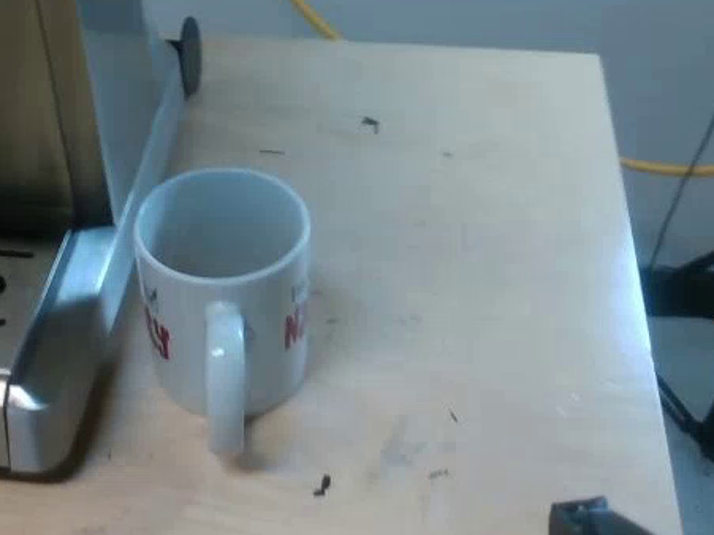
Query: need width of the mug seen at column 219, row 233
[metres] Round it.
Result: 0.08
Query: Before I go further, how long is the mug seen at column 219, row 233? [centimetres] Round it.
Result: 14
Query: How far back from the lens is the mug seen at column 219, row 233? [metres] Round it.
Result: 0.48
